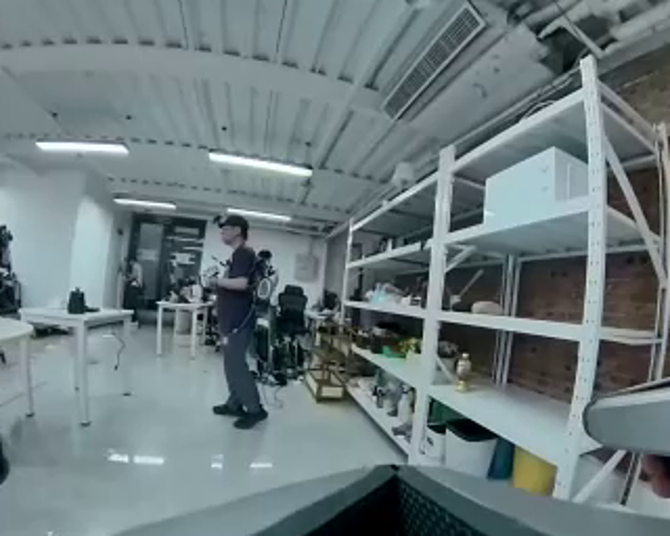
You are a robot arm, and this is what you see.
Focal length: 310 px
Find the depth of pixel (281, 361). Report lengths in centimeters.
380.1
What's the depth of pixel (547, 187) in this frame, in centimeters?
103.1
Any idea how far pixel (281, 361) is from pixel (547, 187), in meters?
3.455
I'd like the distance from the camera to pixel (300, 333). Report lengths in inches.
209.4
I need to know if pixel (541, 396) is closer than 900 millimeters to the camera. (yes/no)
no
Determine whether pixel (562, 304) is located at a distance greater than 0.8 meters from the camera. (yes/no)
yes
